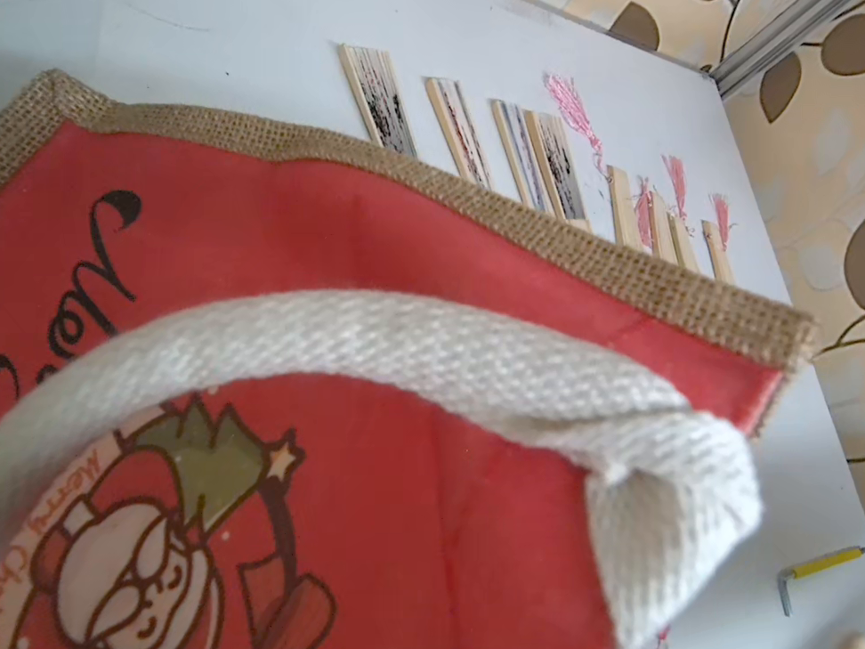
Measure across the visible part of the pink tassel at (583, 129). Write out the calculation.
Real span ≈ 11.0 cm
Edges: (554, 75), (606, 171)
Span in pixels = √((606 - 554)² + (171 - 75)²) = 109 px
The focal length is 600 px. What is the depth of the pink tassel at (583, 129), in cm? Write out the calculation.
Depth = focal length · real span / span in pixels = 600 · 11.0 / 109 = 60.6 cm
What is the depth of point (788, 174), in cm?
83.5
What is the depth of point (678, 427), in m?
0.078
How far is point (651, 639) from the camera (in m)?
0.075
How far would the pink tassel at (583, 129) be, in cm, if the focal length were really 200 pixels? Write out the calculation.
Depth = focal length · real span / span in pixels = 200 · 11.0 / 109 = 20.2 cm
